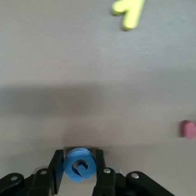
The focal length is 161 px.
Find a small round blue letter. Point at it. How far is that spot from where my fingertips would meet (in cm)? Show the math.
Where the fingertips would meet: at (79, 158), depth ≈ 16.4 cm
Small round blue letter: at (79, 165), depth ≈ 14.5 cm
Ahead = object depth − fingertip depth = 14.5 − 16.4 = -1.9 cm
Right of the fingertips ≈ 0.2 cm
Down from the fingertips ≈ -0.1 cm
Total distance = √(ahead² + right² + down²) = √((-1.9)² + 0.2² + (-0.1)²) = 1.9 cm
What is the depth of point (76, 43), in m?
0.142
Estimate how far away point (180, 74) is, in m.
0.147
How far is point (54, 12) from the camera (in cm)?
13.7
